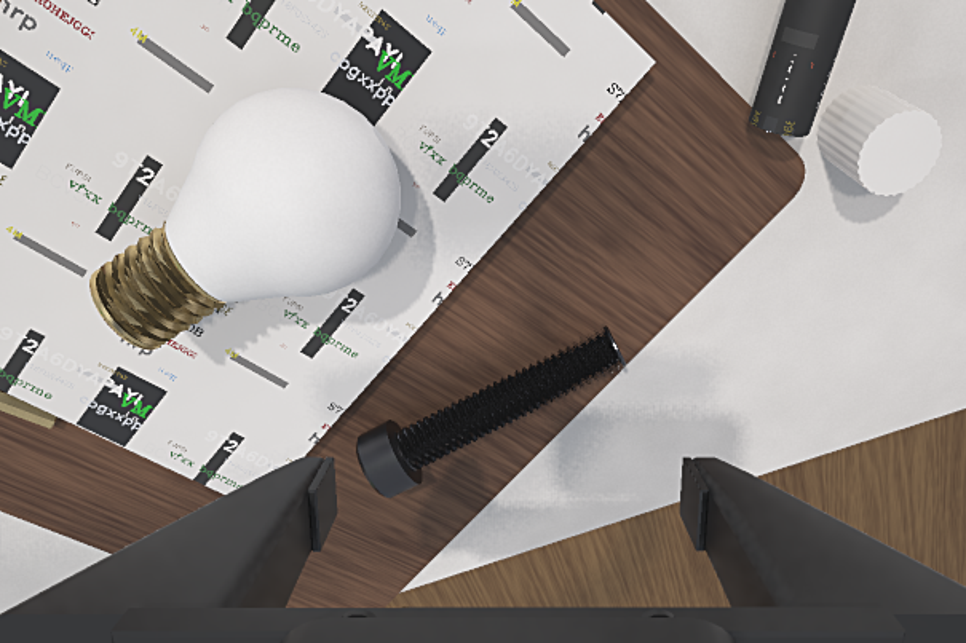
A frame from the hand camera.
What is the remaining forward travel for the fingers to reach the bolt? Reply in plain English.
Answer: 12.2 cm.
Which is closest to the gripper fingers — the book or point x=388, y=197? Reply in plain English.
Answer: The answer is point x=388, y=197.
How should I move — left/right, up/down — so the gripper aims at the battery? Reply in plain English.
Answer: Shift 8.1 cm to the right and 8.2 cm up.
